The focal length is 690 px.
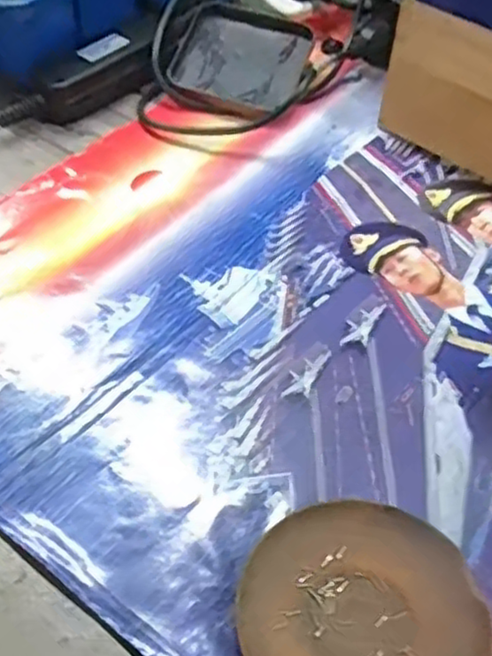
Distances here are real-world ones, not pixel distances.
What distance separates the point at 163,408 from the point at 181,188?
0.646 feet

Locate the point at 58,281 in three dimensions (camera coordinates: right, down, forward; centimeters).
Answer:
(-12.3, -2.7, 46.1)

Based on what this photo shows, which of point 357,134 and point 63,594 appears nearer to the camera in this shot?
point 63,594

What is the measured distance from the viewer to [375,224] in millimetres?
497

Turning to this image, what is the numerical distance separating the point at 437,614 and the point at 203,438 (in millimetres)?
153

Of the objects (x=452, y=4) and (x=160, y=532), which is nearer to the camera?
(x=160, y=532)

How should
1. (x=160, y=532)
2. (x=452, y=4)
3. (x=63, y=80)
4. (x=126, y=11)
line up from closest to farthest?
1. (x=160, y=532)
2. (x=452, y=4)
3. (x=63, y=80)
4. (x=126, y=11)

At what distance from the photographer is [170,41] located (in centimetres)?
59.2

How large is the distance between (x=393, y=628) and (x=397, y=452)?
0.103 meters

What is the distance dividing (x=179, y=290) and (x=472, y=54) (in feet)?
0.823

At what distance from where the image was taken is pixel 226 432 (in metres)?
0.384

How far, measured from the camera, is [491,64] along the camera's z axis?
49.0 cm

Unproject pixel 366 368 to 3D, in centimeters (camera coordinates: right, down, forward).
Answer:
(7.3, 2.7, 41.9)

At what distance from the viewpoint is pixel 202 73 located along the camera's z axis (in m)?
0.593

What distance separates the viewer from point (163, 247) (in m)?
0.486

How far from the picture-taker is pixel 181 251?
483mm

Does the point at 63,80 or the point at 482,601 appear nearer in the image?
the point at 482,601

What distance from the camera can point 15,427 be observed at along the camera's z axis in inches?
15.06

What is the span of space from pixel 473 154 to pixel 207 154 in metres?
0.198

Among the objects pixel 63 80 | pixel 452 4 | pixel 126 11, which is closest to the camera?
pixel 452 4

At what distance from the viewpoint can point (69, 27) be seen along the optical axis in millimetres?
569

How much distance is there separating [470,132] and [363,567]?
13.47 inches

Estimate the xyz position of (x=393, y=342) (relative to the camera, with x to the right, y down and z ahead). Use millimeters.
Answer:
(91, 12, 433)
